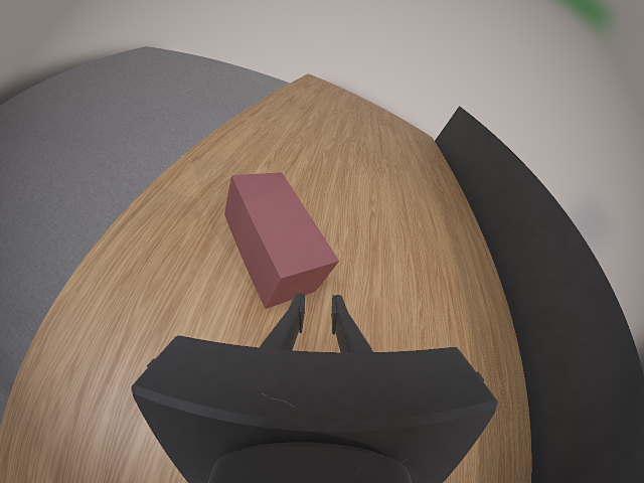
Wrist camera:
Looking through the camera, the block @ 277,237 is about 0.214 m away.
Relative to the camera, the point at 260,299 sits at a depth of 0.235 m.
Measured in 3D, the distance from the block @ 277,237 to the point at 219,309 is 0.085 m.
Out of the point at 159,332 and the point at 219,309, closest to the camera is the point at 159,332.
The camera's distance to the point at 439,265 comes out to 0.394 m.
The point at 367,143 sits 0.614 m from the camera.
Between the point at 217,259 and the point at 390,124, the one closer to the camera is the point at 217,259.
